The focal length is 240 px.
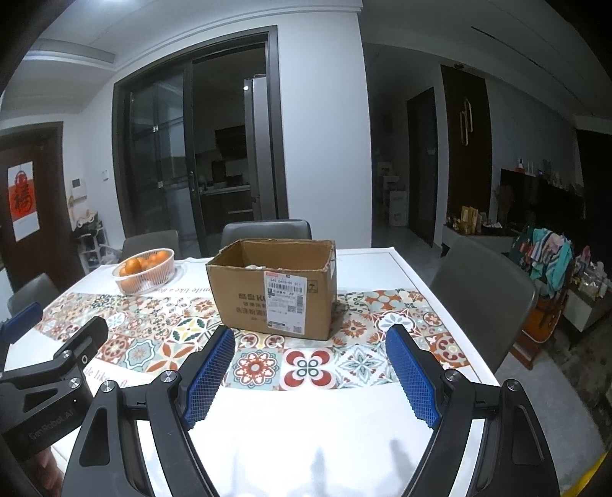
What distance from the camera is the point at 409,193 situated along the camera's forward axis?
3379 millimetres

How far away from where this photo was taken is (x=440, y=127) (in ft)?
6.842

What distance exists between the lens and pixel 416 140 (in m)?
2.892

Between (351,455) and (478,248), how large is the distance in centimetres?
55.3

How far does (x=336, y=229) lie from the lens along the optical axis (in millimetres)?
1676

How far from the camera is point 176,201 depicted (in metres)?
1.713

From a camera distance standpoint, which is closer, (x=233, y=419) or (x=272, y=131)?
(x=233, y=419)

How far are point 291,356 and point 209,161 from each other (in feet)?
12.917

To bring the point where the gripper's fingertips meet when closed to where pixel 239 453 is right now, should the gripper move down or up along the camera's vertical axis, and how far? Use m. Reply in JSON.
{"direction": "down", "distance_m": 0.214}

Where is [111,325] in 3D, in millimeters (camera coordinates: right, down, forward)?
(-550, 172, 466)

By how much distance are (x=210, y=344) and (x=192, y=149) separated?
6.242 feet

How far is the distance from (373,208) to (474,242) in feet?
3.706

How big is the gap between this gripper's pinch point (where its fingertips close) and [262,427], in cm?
24.7

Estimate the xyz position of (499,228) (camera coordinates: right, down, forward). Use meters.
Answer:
(2.164, -0.400, 2.028)

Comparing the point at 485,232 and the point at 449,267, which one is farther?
the point at 485,232

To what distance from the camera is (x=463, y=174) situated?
2.106 meters

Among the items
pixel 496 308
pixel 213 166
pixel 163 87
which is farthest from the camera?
pixel 213 166

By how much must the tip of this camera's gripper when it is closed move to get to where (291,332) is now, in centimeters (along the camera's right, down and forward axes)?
(-3.5, 9.6, 31.0)

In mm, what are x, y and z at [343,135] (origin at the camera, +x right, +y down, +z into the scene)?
(225, -853, 1404)

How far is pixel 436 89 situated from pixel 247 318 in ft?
9.982

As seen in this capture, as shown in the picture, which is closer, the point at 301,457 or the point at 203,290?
the point at 301,457

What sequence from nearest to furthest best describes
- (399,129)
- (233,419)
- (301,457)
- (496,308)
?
1. (301,457)
2. (233,419)
3. (496,308)
4. (399,129)

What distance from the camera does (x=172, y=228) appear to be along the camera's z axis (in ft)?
5.918

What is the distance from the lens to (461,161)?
2.052 meters

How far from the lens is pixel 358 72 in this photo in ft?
3.930

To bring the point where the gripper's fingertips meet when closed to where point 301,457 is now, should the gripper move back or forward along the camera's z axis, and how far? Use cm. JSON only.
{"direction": "forward", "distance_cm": 9.6}

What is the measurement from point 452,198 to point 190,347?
2.750 meters
